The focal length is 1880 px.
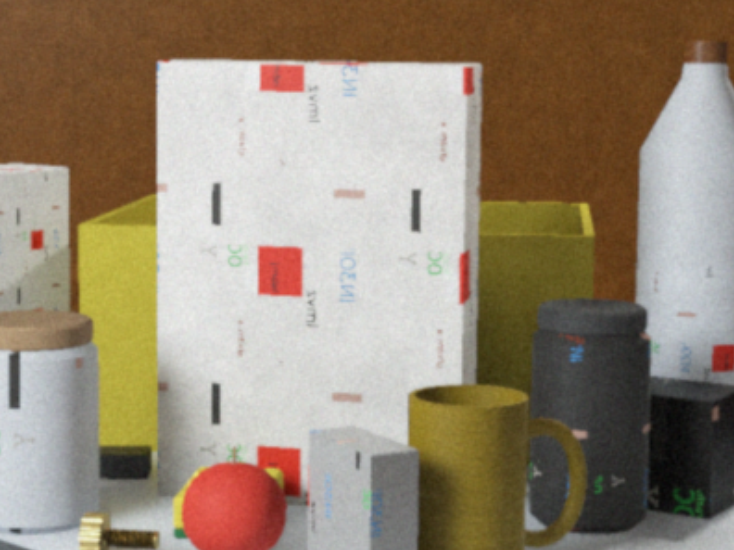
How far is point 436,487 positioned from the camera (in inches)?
41.45

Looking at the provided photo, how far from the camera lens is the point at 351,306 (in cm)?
123.7

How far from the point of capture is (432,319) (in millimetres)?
1226

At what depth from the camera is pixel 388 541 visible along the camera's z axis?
102.3 centimetres

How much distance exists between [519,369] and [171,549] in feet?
1.109

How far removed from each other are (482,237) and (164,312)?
0.817 ft

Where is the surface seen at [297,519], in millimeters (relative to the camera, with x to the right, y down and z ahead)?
(-45, 159, 1227)

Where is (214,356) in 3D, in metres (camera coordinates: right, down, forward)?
(-0.102, 0.055, 1.263)

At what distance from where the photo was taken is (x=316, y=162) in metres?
1.230

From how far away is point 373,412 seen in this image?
1.243 meters

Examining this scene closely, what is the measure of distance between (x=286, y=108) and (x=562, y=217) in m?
0.447

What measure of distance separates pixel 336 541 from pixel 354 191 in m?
0.269

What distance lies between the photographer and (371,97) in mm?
1217

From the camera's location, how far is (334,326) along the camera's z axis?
124.2 centimetres

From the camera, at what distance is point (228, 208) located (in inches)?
49.11

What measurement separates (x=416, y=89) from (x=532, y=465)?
0.254 metres

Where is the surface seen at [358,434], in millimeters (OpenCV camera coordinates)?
(-5, 90, 1062)
